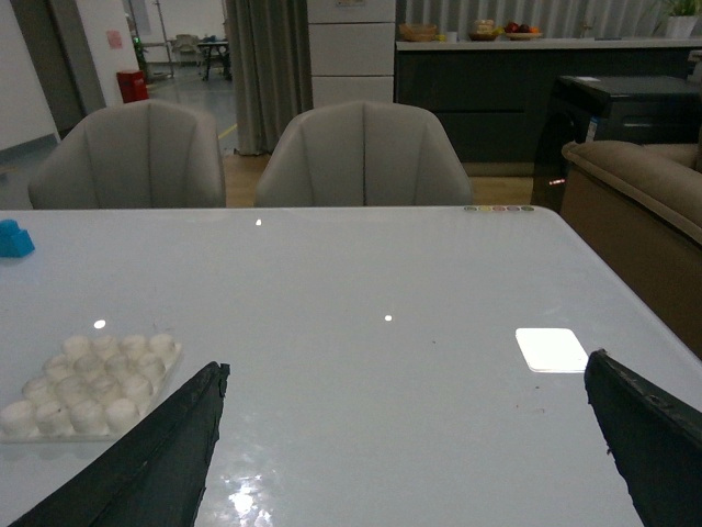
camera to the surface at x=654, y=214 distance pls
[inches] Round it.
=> Looks like 47 in.
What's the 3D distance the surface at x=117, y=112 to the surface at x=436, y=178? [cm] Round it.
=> About 76 cm apart.
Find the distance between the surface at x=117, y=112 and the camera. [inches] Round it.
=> It's roughly 40 in from the lens.
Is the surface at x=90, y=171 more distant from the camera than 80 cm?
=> yep
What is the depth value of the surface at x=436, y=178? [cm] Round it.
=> 96 cm, roughly.
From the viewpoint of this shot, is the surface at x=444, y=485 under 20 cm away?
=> nope
